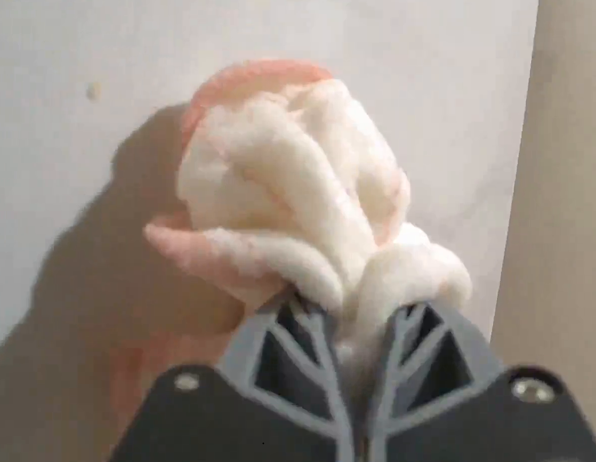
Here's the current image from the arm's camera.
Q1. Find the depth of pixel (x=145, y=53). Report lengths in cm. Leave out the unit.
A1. 11.7

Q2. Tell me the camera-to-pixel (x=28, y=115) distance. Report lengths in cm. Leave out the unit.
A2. 9.6

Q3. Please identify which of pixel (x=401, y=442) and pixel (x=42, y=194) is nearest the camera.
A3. pixel (x=401, y=442)

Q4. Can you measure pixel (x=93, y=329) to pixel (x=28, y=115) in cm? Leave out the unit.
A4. 5.1

